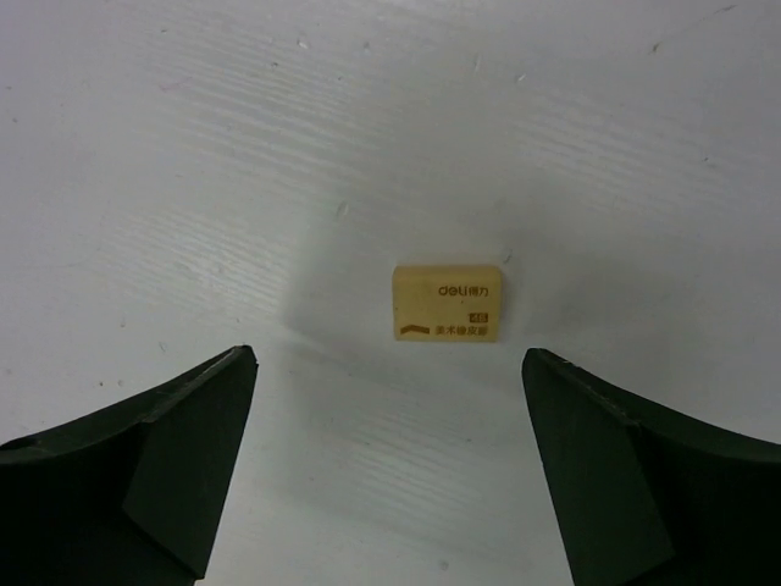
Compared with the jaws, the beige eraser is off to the right.
